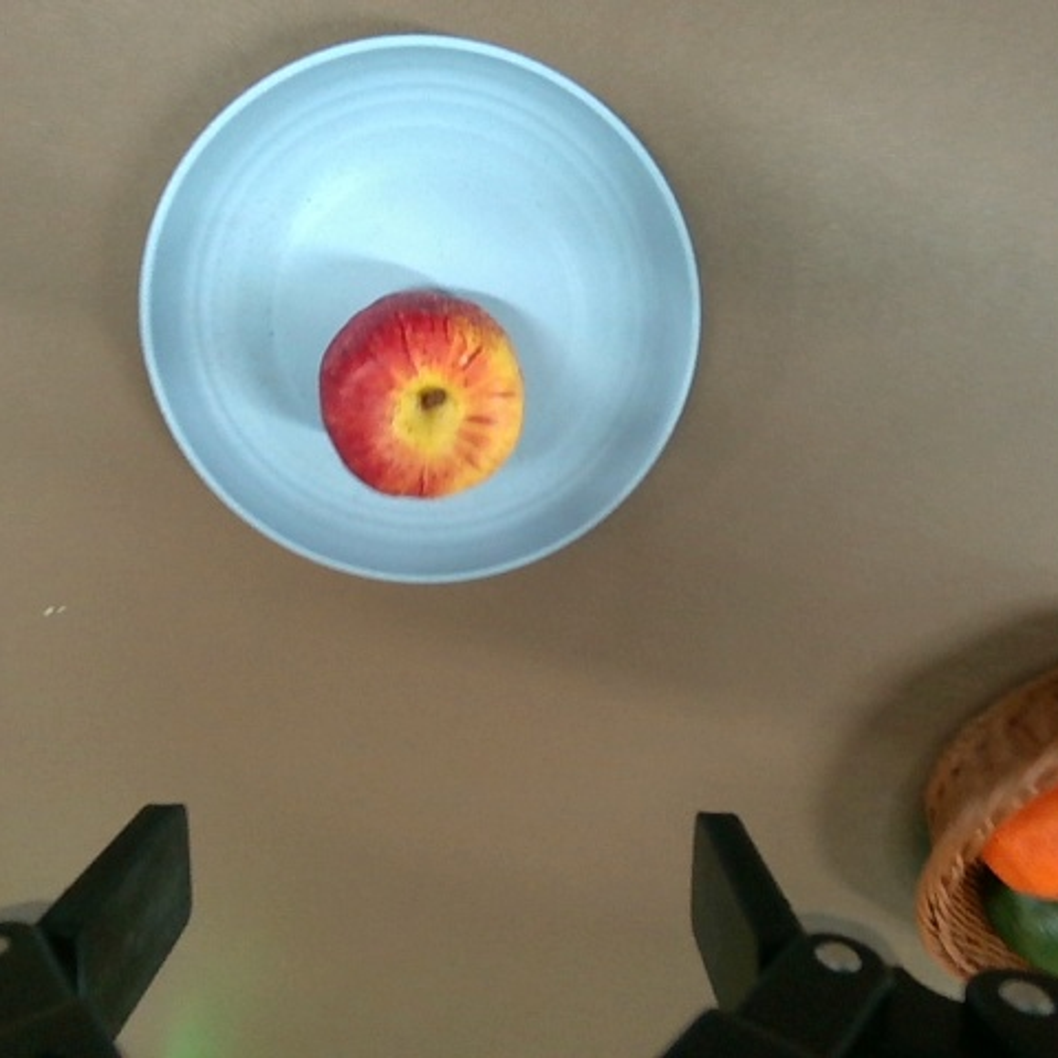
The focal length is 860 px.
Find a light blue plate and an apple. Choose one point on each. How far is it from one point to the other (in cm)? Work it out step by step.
Light blue plate: pixel (393, 164), depth ≈ 29.7 cm
Apple: pixel (417, 375), depth ≈ 27.4 cm
Gap across the image ≈ 7.9 cm
Depth gap = 29.7 − 27.4 = 2.3 cm
Distance = √(gap across the image² + depth gap²) = √(7.9² + 2.3²) = 8.2 cm
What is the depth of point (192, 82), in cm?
28.4
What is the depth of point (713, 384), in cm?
35.5
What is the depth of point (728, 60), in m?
0.294
